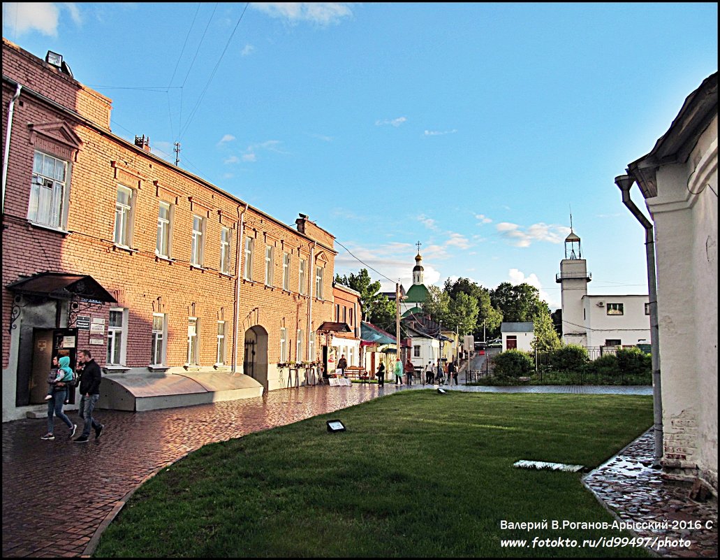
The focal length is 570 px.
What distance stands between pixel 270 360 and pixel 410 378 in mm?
11791

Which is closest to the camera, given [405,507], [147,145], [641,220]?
[405,507]

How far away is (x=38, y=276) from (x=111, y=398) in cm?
419

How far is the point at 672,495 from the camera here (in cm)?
691

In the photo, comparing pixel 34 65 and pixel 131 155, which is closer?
pixel 34 65

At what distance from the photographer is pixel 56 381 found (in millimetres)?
11055

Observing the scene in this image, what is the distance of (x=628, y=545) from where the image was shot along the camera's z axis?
4.96 meters

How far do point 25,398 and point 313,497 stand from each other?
10584 millimetres

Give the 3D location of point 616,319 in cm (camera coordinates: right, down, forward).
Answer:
(2375, 369, 5250)

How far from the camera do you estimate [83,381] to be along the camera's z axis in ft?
37.1

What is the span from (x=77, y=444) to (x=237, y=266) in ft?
47.8

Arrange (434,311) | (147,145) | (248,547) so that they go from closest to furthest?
1. (248,547)
2. (147,145)
3. (434,311)

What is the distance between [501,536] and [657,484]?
3483 mm

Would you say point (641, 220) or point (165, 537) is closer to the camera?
point (165, 537)

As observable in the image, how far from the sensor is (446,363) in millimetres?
50094

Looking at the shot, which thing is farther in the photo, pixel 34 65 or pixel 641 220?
pixel 34 65

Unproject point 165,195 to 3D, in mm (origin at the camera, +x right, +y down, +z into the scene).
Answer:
(-6927, -3004, 20141)

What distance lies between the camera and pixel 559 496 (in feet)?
21.5

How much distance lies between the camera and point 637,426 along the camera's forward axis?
13141mm

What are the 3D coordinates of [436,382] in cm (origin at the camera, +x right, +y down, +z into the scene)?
(519, 689, 3828)

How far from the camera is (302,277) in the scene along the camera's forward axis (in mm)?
32375

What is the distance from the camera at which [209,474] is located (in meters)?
8.06

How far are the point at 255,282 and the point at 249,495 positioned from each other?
20.0m
